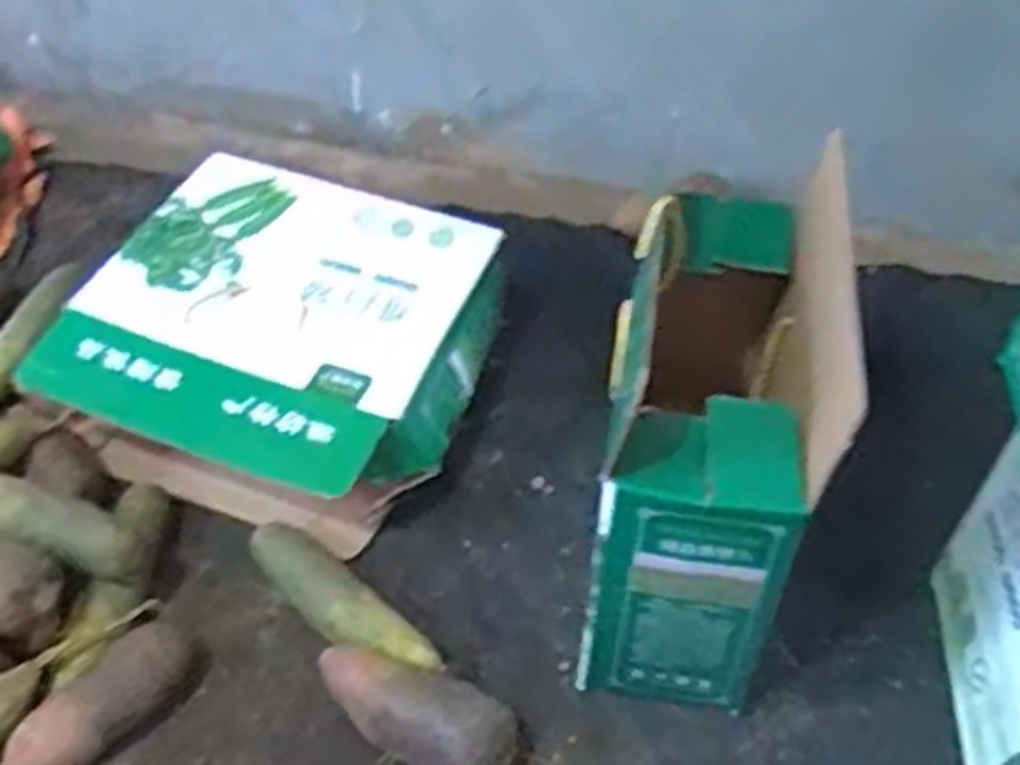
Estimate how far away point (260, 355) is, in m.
0.995
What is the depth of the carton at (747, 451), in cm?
91.3
